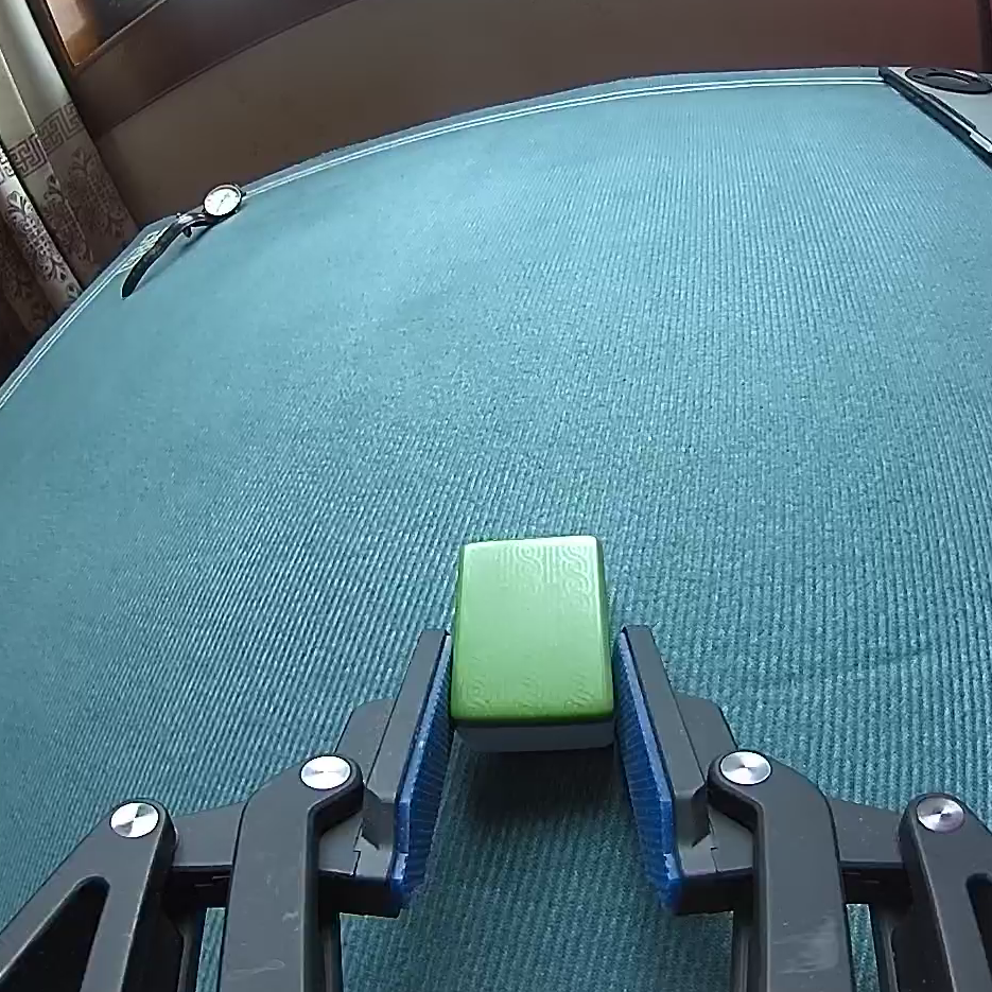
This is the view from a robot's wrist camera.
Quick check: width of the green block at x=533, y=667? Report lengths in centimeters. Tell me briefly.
It measures about 2.8 centimeters.
